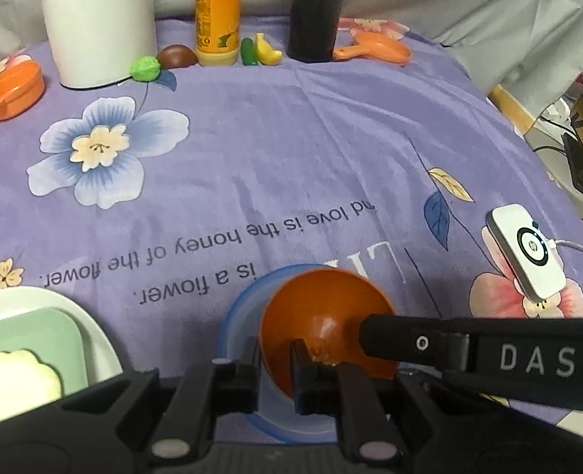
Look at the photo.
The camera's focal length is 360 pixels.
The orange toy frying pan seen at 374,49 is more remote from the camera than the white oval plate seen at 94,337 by 11.2 inches.
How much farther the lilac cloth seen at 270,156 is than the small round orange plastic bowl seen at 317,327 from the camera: 6.2 inches.
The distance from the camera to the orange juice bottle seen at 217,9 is 13.4 inches.
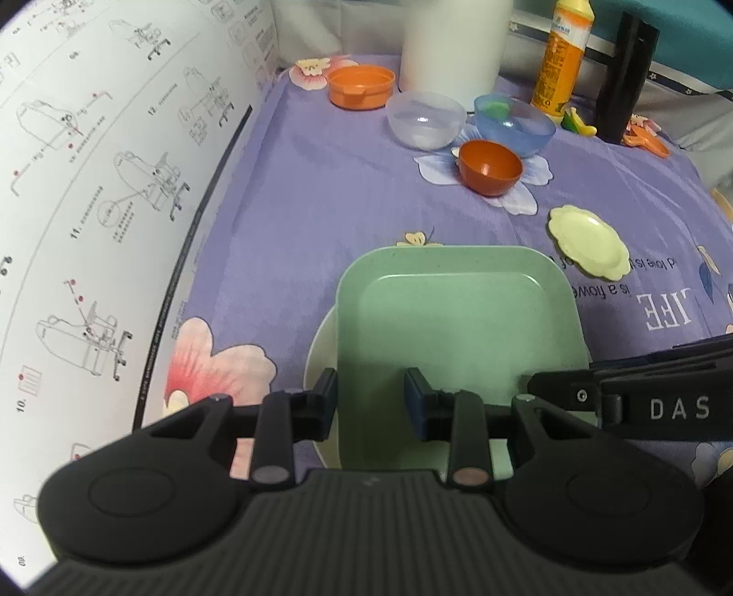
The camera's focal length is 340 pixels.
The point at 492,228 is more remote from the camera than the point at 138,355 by 2.1 inches.
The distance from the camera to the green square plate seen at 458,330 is 7.2 inches.
